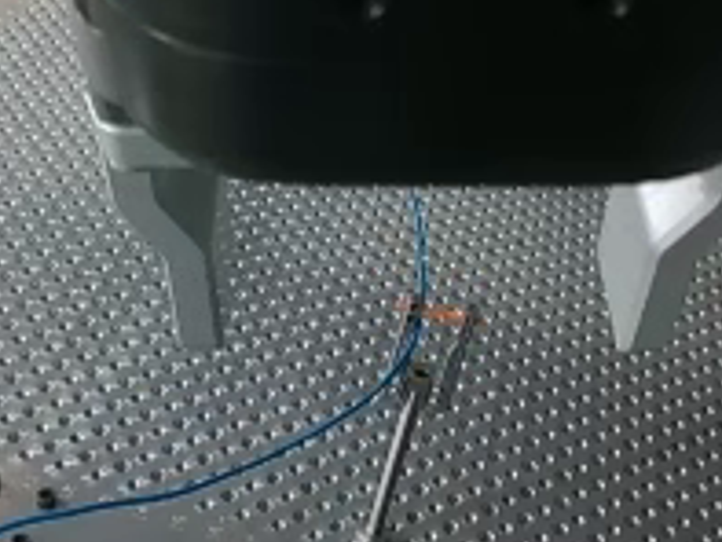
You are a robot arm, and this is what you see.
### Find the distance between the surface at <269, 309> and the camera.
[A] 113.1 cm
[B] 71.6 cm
B

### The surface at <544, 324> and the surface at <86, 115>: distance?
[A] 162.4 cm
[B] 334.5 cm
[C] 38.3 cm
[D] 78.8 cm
C

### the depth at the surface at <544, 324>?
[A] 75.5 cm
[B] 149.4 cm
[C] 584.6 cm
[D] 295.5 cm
A

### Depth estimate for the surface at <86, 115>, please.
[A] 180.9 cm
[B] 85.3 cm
B

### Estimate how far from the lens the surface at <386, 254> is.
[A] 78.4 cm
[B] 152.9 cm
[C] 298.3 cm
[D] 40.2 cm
A

